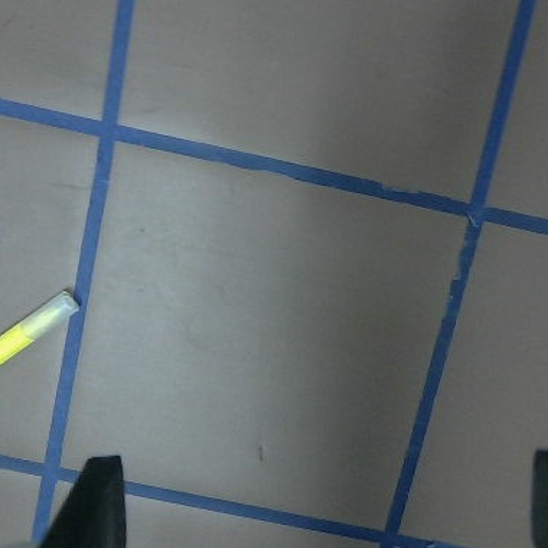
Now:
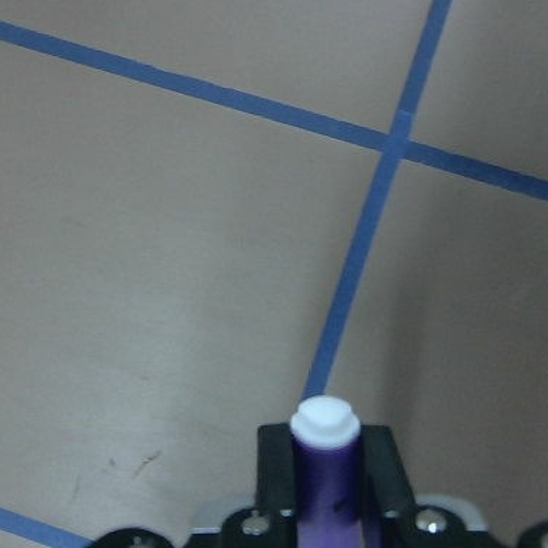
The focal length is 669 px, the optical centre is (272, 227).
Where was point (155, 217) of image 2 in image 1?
out of view
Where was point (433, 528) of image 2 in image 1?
on the gripper
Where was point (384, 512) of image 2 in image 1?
on the gripper
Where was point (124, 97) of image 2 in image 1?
out of view
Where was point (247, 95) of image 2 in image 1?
out of view
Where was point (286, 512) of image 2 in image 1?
on the gripper
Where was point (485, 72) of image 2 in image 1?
out of view
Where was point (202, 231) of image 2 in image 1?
out of view
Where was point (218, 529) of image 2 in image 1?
on the gripper
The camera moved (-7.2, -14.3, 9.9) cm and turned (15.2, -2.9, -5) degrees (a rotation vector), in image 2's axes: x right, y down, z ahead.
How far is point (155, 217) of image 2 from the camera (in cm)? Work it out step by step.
Match in image 1: out of view, so can't triangulate
Depth by eye ≈ 34.8 cm
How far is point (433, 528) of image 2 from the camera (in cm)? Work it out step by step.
Match in image 1: it moves with the camera, so can't triangulate
Depth by eye ≈ 11.2 cm
